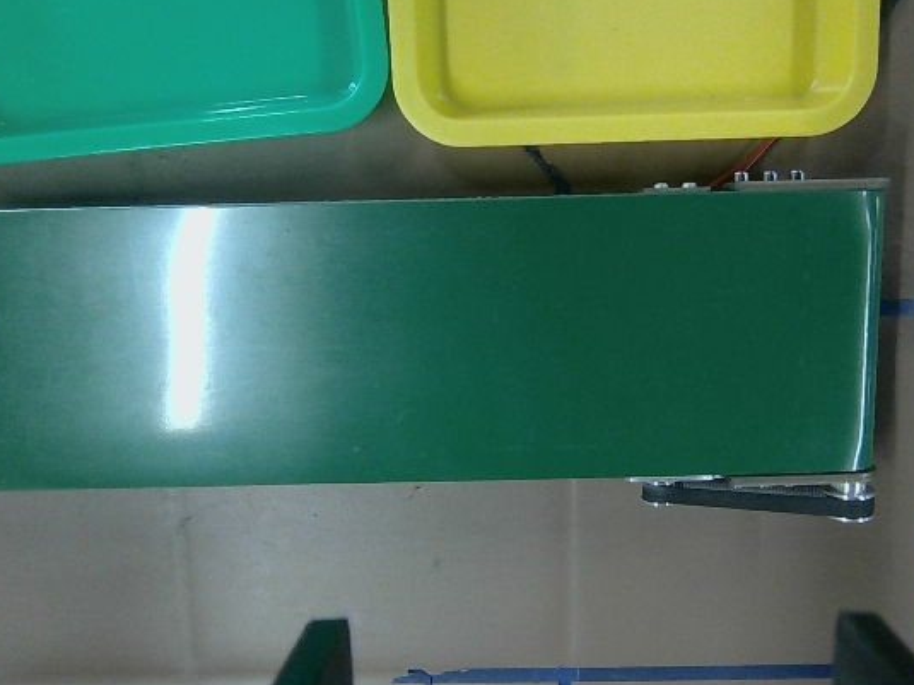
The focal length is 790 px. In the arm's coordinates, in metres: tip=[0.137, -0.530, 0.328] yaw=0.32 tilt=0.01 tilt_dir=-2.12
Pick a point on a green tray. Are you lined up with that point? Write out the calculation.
Green tray: pixel (134, 43)
Where the gripper would land: (558, 408)
Error right in the image ≈ -0.238 m
Error up in the image ≈ 0.206 m
Image right, in the arm's axes = (cos(yaw), sin(yaw)) = (cos(0.32), sin(0.32)) = (0.949, 0.315)
Image up, in the arm's axes = (-sin(yaw), cos(yaw)) = (-0.315, 0.949)
Move = error right × image right + error up × image up = -0.238 × (0.949, 0.315) + 0.206 × (-0.315, 0.949) = (-0.291, 0.121) m
Target = tip + move = (0.137, -0.530) + (-0.291, 0.121) = (-0.154, -0.409) m
Length of the move = √((-0.291)² + 0.121²) = 0.315 m
Lined up (within 0.02 m)? 0.315 ≥ 0.02, so no
